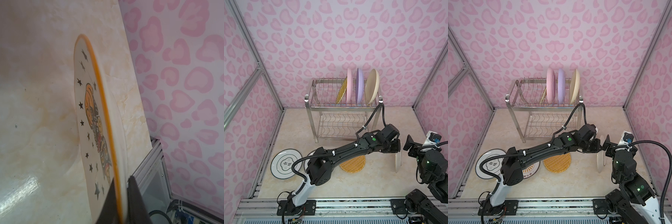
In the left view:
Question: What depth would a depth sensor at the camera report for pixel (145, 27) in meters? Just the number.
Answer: 0.379

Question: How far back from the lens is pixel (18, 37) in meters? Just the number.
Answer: 0.200

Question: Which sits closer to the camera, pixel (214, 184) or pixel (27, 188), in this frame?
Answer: pixel (27, 188)

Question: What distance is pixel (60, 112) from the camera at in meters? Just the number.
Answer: 0.243

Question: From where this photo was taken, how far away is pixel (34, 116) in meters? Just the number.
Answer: 0.216

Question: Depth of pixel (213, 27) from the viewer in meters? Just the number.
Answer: 0.270

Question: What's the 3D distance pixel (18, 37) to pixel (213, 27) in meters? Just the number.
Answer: 0.391

